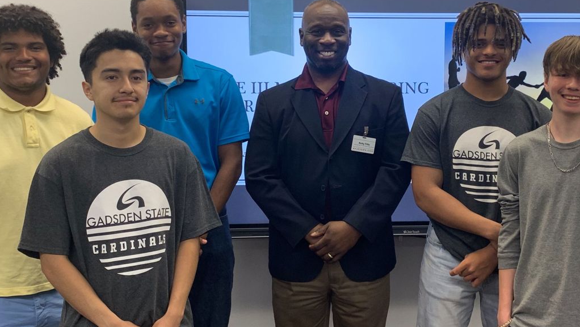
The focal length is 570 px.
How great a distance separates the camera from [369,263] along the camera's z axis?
82.8 inches

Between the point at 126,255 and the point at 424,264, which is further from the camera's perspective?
the point at 424,264

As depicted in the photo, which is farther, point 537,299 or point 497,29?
point 497,29

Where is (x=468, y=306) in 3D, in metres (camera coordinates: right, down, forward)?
(0.64, 0.51, 1.97)

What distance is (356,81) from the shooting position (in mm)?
2148

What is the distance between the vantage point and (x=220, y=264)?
6.97 ft

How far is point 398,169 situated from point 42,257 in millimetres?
1185

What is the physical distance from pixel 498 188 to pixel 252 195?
35.8 inches

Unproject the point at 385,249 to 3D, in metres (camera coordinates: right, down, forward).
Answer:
(0.37, 0.33, 2.14)

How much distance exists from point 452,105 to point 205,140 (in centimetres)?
91

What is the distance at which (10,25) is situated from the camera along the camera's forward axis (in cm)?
183

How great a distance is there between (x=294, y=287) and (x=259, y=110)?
68 centimetres

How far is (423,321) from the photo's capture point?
6.57 ft

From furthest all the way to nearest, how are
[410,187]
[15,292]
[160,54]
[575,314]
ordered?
1. [410,187]
2. [160,54]
3. [15,292]
4. [575,314]

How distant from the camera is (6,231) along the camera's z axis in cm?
181

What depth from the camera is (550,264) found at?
1.50 m

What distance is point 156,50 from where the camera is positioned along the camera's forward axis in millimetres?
2127

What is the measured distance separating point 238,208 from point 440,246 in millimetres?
1100

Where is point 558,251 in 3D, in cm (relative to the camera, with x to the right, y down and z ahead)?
(74, 24, 149)

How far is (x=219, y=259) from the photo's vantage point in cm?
212

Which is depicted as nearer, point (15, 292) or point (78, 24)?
point (15, 292)

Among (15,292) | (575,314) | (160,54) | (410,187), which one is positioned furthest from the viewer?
(410,187)

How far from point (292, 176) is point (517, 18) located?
100cm
